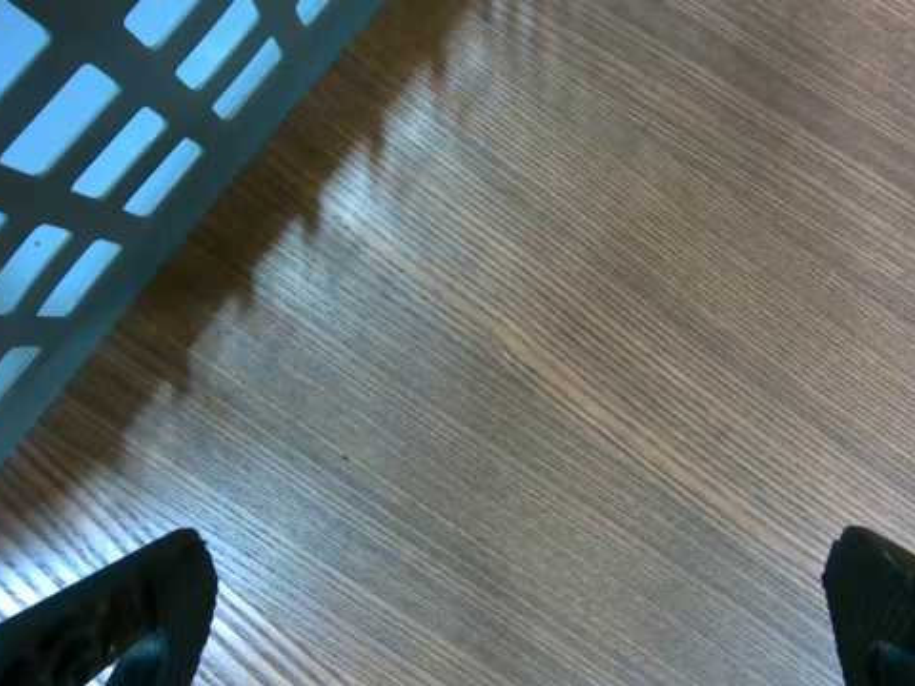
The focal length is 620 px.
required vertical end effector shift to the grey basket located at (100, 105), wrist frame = 60 millimeters up.
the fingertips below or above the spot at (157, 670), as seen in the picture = Above.
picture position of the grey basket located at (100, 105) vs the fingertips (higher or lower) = Higher.
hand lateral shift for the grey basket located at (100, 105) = 95 millimeters to the left.
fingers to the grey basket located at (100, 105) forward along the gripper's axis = 76 millimeters.
